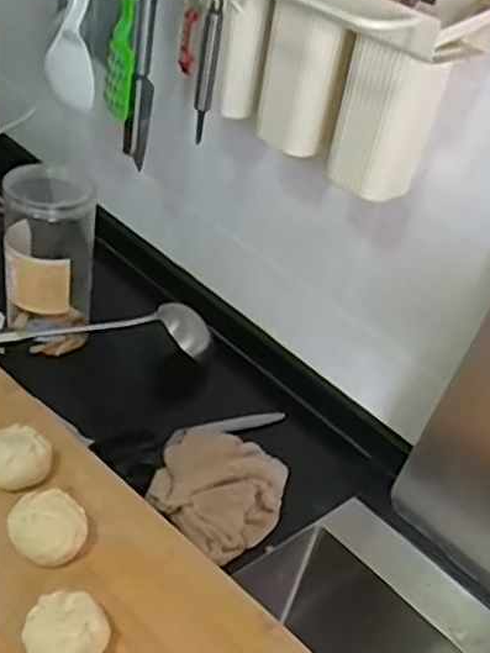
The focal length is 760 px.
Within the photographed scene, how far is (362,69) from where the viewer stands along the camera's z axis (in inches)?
26.40

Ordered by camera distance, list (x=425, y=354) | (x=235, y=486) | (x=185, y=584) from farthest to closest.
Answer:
(x=425, y=354) → (x=235, y=486) → (x=185, y=584)

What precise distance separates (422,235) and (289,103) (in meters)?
0.180

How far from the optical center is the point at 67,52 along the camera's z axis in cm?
88.2

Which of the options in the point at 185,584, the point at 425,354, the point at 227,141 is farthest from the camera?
the point at 227,141

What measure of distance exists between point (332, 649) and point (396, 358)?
0.336 metres

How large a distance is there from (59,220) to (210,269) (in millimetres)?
228

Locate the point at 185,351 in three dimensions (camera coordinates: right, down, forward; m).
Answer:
(-0.071, 0.030, 0.912)

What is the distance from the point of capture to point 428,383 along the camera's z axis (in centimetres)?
79.1

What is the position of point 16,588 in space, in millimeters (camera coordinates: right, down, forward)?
(-192, 220, 609)

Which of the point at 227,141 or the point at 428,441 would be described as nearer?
the point at 428,441

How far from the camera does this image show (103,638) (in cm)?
55.7

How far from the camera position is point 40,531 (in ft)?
2.059

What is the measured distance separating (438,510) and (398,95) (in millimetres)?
397

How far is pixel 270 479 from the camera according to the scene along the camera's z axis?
2.485ft

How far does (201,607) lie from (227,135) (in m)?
0.522

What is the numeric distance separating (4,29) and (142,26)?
52.4 cm

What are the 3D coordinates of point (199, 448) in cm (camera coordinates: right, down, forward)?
(-4.6, 12.4, 76.0)

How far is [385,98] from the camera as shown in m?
0.666

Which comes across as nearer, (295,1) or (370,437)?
(295,1)

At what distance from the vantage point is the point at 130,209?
103.7cm

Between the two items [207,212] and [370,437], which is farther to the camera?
[207,212]

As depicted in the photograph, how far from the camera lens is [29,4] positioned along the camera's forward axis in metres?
1.255
